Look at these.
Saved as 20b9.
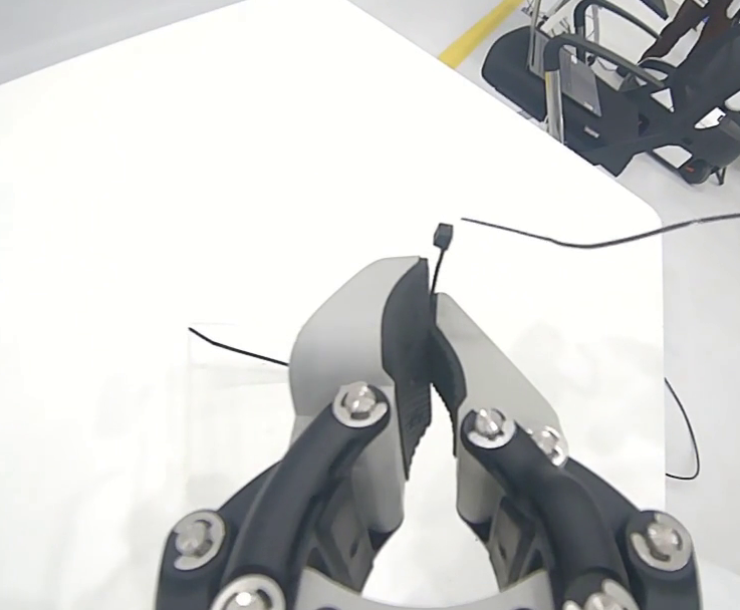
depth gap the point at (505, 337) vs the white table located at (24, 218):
4 inches
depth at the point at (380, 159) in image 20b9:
19 inches
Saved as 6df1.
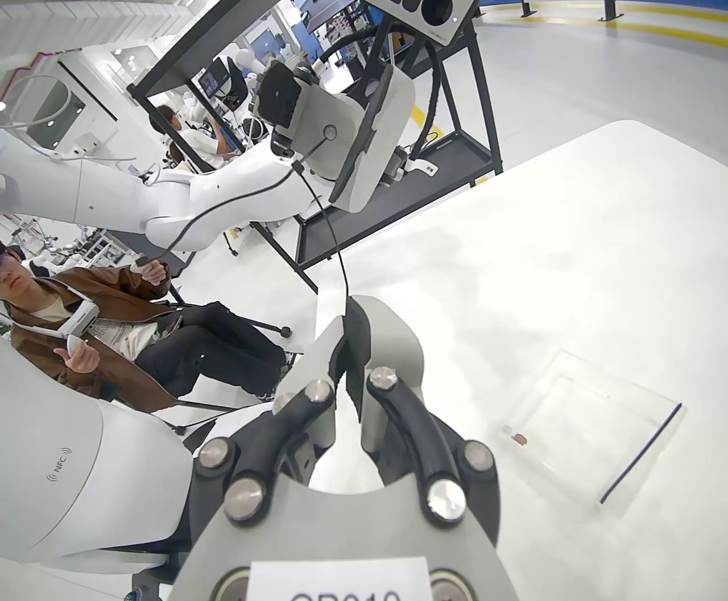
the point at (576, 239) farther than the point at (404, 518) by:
10 inches
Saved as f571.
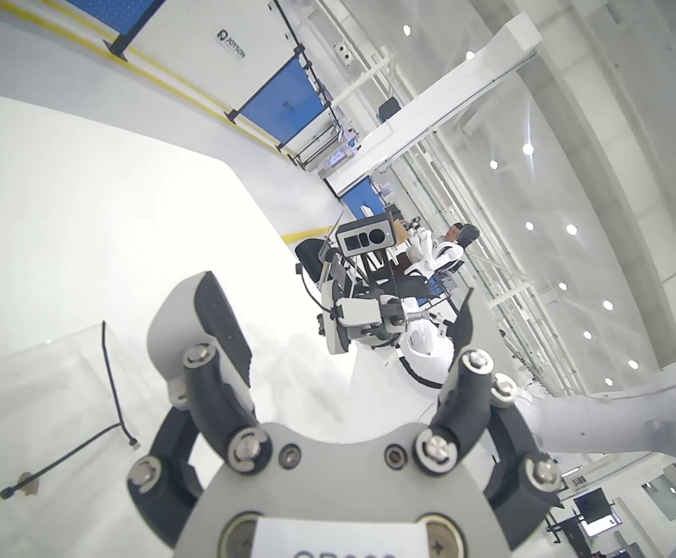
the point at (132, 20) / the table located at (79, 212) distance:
89 inches
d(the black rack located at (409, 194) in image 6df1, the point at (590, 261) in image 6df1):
25 inches
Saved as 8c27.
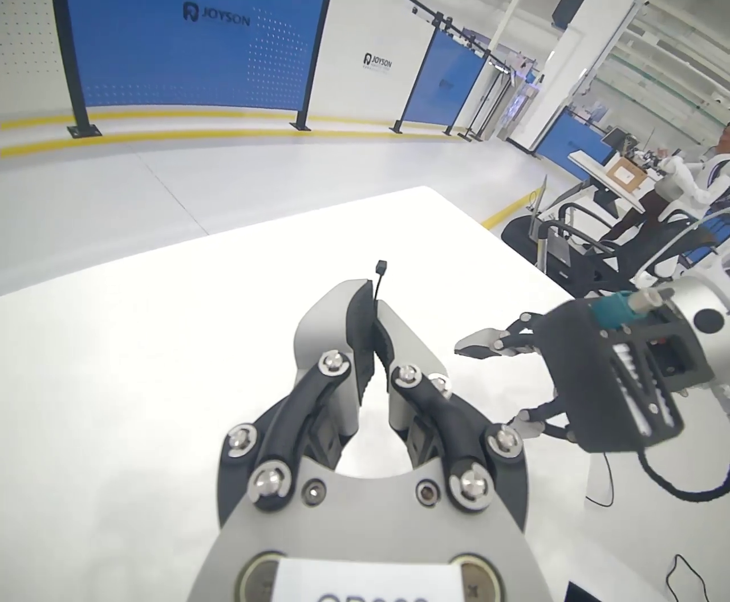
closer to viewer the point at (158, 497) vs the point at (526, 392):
the point at (158, 497)
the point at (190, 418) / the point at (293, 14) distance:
94 inches
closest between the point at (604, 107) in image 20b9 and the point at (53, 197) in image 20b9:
the point at (53, 197) in image 20b9
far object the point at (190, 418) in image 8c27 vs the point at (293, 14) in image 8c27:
the point at (293, 14) in image 8c27
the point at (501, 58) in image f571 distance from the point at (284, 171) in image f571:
146 inches
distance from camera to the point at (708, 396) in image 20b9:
61 inches
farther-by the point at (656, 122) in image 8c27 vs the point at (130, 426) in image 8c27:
143 inches
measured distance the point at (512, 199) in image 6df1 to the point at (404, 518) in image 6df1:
18 inches
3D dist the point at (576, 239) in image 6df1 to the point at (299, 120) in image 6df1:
13 inches
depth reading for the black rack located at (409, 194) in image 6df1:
34 inches
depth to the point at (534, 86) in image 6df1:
58 inches
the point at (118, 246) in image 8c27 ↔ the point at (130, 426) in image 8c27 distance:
46 inches
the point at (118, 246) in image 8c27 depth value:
40 inches
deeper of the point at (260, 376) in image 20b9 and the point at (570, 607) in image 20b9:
the point at (260, 376) in image 20b9
